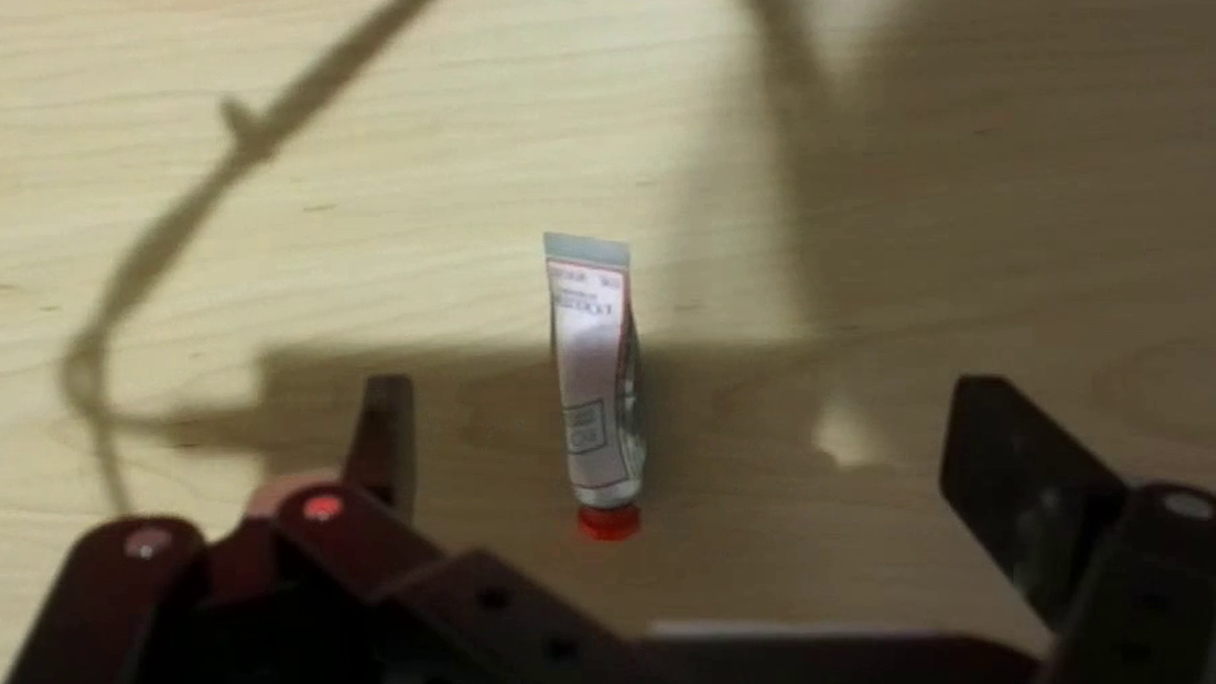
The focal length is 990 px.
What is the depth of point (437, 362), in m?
0.271
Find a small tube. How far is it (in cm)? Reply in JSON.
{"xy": [594, 382], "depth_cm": 24.5}
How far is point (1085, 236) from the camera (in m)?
0.238
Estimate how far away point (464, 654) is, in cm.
8.5
